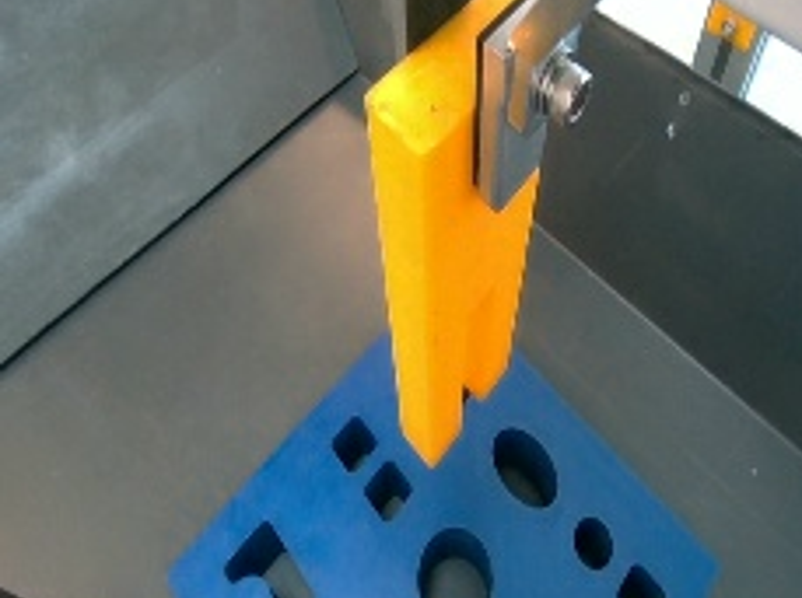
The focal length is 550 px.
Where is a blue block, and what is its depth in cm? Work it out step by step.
Pixel: (530, 554)
Edges: (218, 519), (674, 519)
Apparent size = 674 − 218 = 456 px
Physical size ≈ 27.5 cm
Distance = focal length × physical size ÷ apparent size = 550 × 27.5 ÷ 456 = 33.2 cm
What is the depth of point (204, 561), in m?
0.319
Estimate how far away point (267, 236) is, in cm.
49.7
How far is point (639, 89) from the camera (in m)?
0.396
